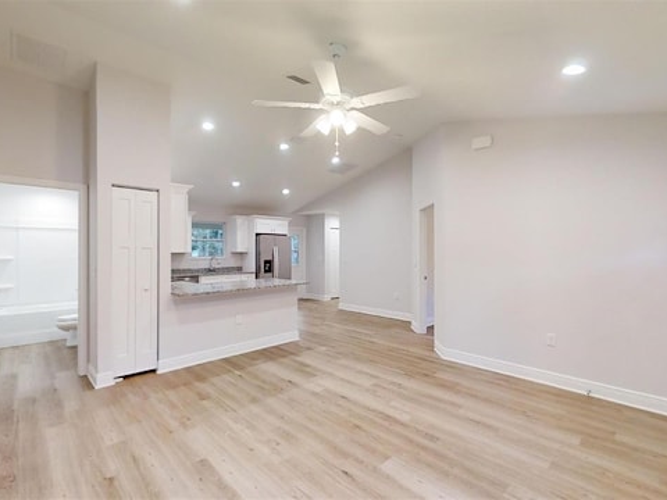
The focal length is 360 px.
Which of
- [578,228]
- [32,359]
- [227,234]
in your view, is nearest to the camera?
[578,228]

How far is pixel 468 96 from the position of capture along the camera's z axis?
11.5 ft

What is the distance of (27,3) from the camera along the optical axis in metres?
2.55

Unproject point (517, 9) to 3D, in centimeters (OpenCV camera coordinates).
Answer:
(109, -143, 215)

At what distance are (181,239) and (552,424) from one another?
561 centimetres

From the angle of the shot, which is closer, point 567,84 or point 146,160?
point 567,84

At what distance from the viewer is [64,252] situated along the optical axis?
5767 millimetres

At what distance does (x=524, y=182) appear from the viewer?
12.6 feet

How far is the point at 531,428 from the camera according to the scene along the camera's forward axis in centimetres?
278

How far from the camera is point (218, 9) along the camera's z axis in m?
2.55

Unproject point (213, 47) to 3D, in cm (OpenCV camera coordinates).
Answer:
(-105, -177, 311)

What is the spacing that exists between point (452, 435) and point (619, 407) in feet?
5.59

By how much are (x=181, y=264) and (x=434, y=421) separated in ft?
20.0

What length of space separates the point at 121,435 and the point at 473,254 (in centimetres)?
379

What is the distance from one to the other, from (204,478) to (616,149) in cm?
423

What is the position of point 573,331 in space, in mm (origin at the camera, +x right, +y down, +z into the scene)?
(2332, 792, 3551)

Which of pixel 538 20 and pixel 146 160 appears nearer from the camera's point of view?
pixel 538 20

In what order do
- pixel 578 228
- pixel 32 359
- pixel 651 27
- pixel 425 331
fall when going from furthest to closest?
pixel 425 331
pixel 32 359
pixel 578 228
pixel 651 27

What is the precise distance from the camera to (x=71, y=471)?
2140 millimetres

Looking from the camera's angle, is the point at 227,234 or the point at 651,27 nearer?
the point at 651,27

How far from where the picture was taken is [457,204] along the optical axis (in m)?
4.32

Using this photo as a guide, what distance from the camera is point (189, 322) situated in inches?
160

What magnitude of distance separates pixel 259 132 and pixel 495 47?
11.1 feet
